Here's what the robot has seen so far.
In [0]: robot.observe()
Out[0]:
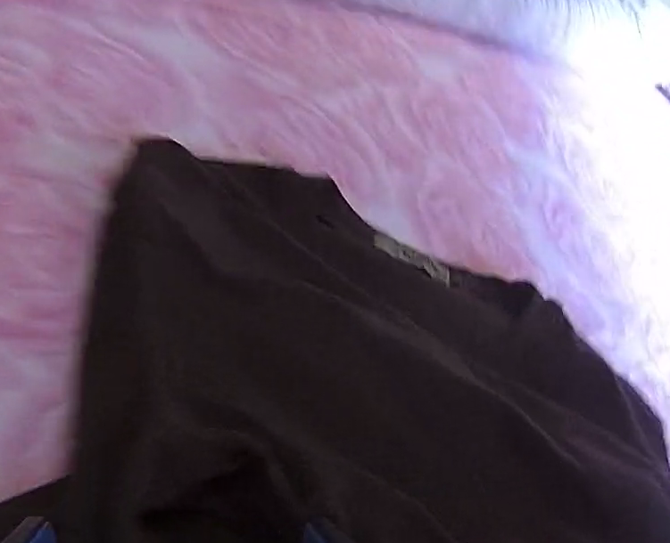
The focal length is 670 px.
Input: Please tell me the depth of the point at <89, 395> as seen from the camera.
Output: 24.2 centimeters.
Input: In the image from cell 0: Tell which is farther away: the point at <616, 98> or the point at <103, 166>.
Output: The point at <616, 98>.
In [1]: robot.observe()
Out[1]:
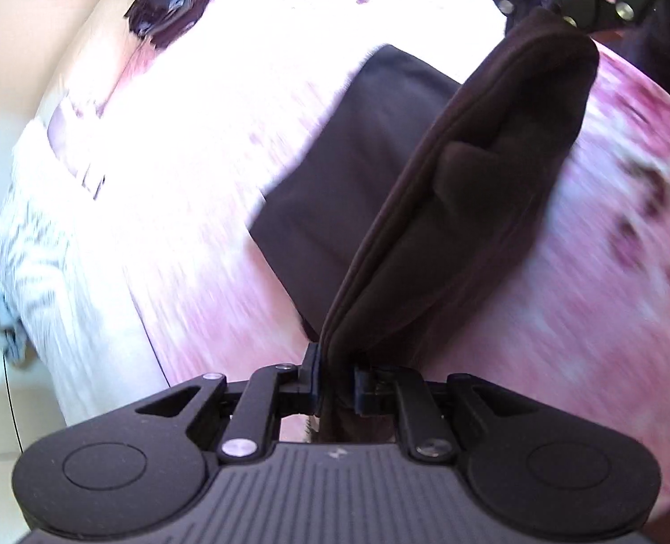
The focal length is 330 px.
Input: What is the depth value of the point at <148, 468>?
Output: 4.9 centimeters.
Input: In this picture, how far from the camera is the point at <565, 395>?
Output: 21.9 centimeters.
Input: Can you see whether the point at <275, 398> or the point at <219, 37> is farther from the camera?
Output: The point at <219, 37>.
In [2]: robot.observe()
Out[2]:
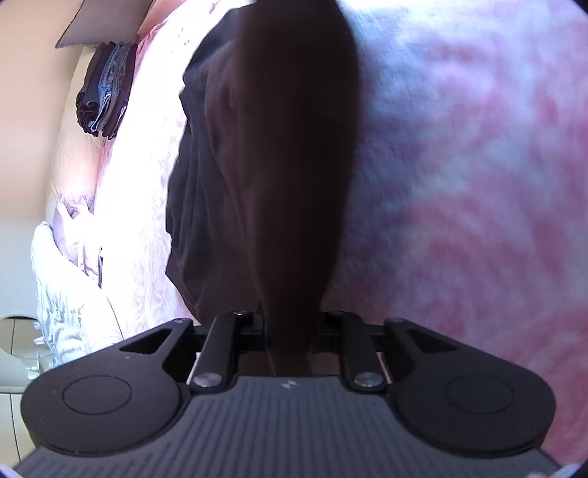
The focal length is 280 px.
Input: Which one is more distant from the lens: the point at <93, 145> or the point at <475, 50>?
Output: The point at <93, 145>.
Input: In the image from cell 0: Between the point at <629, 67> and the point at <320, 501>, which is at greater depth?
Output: The point at <629, 67>.
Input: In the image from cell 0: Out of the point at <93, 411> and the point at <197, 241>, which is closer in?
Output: The point at <93, 411>.
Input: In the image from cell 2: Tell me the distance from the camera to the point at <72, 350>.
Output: 50.9 centimeters.
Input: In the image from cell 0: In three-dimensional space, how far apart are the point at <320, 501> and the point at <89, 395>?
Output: 9.7 centimeters.
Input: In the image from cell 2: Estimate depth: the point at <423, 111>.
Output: 10.3 centimeters.
